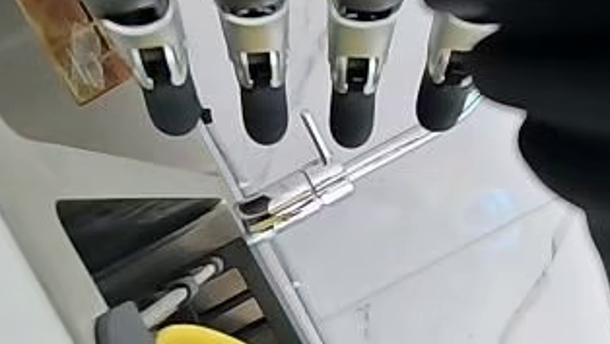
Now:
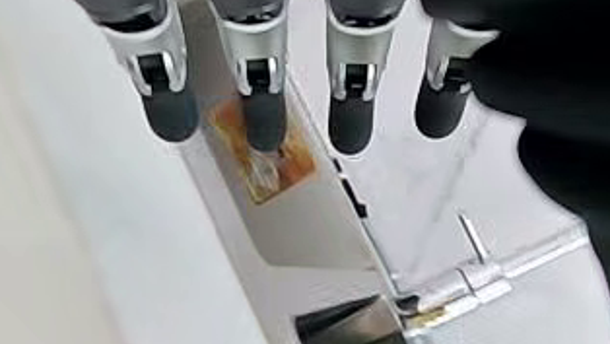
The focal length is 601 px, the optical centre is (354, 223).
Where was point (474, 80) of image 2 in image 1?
on the gripper
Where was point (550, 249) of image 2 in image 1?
[394, 148]
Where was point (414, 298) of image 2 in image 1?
[261, 201]
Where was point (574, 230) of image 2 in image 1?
[416, 129]
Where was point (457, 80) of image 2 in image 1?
on the gripper
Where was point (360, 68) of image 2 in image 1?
on the gripper
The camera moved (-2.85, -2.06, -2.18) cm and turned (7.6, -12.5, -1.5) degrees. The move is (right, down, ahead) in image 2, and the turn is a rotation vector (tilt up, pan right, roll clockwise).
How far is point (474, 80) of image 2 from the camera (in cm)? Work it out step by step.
Same point in image 1: it moves with the camera, so can't triangulate
Depth by eye ≈ 7.3 cm
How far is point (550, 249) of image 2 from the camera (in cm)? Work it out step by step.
Same point in image 1: (394, 148)
Lens distortion: small
Corrected for the turn = (394, 148) rotated by (-7.6, 12.5, 1.5) degrees = (530, 230)
Parallax in x = 530 - 550 = -20 px
Pixels from centre = 530 - 354 = 176 px
Depth = (focal length * move right - pixels from centre * move ahead) / parallax = (601 * (-2.85) - 176 * (-2.18)) / (-20) = (-1712.85 - (-383.68)) / (-20) = -1329.17 / (-20) = 66.5 cm
